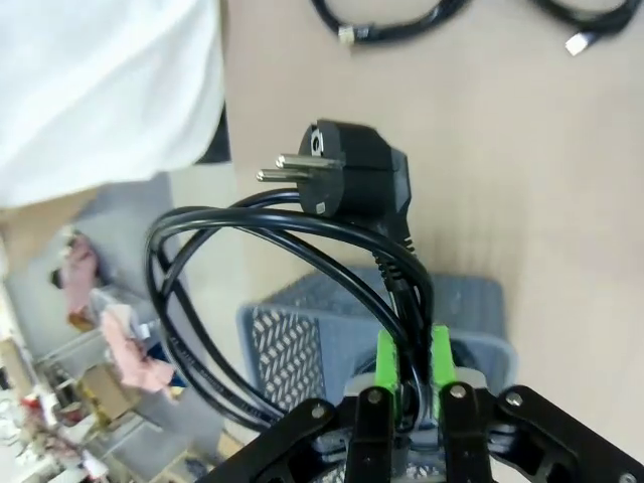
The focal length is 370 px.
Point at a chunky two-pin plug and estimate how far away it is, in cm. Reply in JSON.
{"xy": [353, 182], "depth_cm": 11.6}
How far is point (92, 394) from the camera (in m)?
2.345
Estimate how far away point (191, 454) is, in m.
2.518
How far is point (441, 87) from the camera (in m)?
0.285
